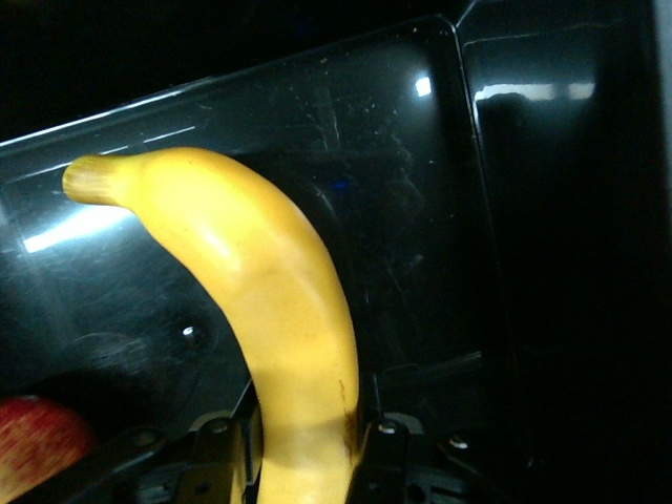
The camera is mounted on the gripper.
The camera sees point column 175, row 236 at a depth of 12.0 centimetres.
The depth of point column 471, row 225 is 18.0 centimetres.
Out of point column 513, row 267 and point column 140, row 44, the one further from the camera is point column 513, row 267.
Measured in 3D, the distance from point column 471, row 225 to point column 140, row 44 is 14.5 centimetres.
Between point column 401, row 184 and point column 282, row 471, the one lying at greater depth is point column 401, row 184.
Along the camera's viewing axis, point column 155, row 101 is 17.5 centimetres out.
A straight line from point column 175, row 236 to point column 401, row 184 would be 9.9 centimetres long.
